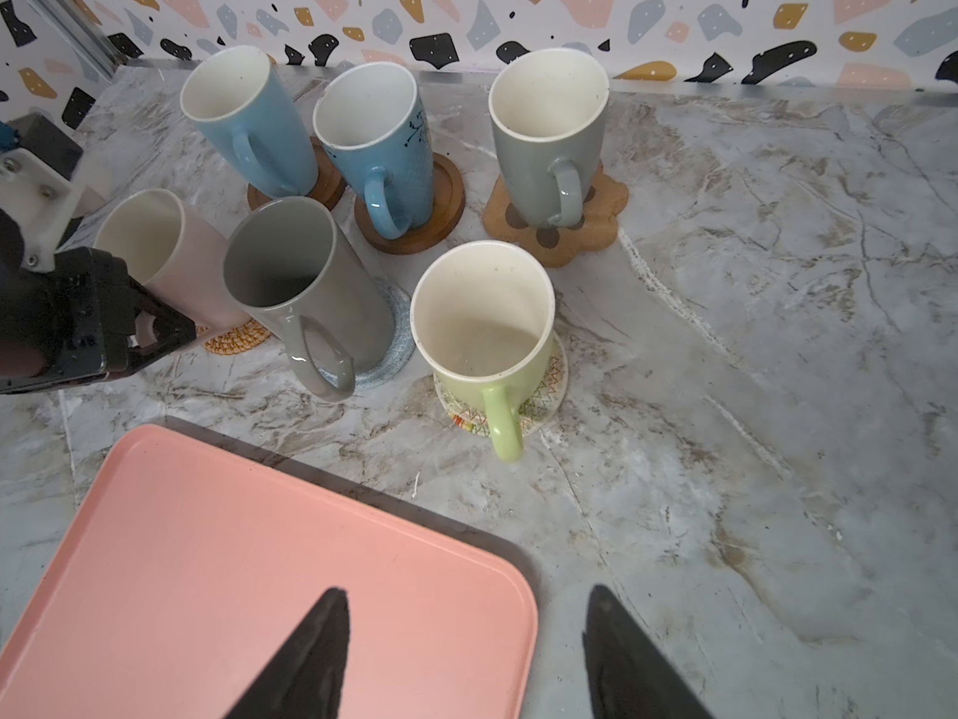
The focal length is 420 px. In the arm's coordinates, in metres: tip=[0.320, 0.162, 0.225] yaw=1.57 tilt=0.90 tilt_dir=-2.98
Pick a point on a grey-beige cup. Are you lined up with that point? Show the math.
Grey-beige cup: at (323, 328)
Spot straight below the gripper: (524, 582)
Gap right in the picture ≈ -0.117 m
Gap up in the picture ≈ 0.146 m
Picture right, in the arm's axes = (cos(yaw), sin(yaw)) = (cos(1.57), sin(1.57)) = (0.001, 1.000)
Picture up, in the arm's axes = (-sin(yaw), cos(yaw)) = (-1.000, 0.001)
Move = gap right × picture right + gap up × picture up = -0.117 × (0.001, 1.000) + 0.146 × (-1.000, 0.001) = (-0.146, -0.117) m
Goal = tip + move = (0.320, 0.162) + (-0.146, -0.117) = (0.174, 0.045) m
Distance to move = √((-0.146)² + (-0.117)²) = 0.187 m
Lined up (within 0.02 m)? 0.187 ≥ 0.02, so no
